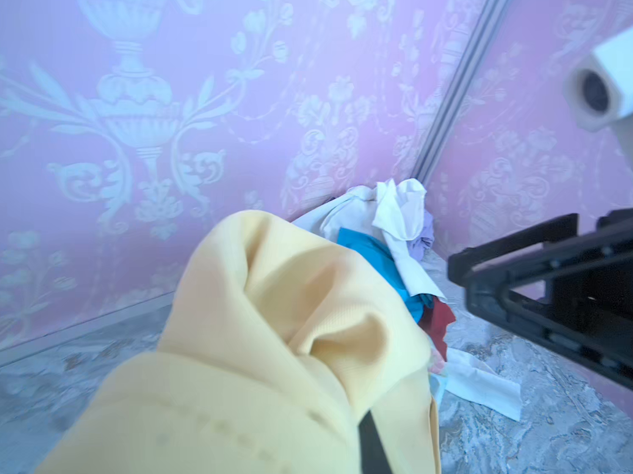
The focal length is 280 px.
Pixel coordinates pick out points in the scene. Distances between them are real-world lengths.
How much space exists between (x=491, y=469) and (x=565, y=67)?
0.620m

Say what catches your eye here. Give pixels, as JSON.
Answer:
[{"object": "plain mustard-yellow soft cloth", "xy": [247, 338]}]

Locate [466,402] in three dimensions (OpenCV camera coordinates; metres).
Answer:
(0.238, 0.244, 0.427)

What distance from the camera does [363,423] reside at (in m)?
0.074

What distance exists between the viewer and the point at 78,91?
29.6 cm

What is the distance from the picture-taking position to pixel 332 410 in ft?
0.227

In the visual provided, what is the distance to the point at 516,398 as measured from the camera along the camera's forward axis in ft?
1.315

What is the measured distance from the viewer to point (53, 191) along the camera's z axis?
333 mm

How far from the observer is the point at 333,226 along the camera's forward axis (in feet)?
1.639

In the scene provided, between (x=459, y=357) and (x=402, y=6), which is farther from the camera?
(x=459, y=357)

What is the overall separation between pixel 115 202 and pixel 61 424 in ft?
0.781

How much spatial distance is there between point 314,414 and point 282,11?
407 mm

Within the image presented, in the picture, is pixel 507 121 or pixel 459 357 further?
pixel 507 121

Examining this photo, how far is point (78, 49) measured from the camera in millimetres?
279

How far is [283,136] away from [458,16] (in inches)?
15.77

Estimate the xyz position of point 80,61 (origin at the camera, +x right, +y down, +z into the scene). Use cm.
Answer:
(-21.5, -15.2, 28.5)

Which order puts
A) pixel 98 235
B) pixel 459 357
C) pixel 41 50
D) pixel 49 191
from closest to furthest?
pixel 41 50
pixel 49 191
pixel 98 235
pixel 459 357

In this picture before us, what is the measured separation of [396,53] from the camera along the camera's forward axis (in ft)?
1.562
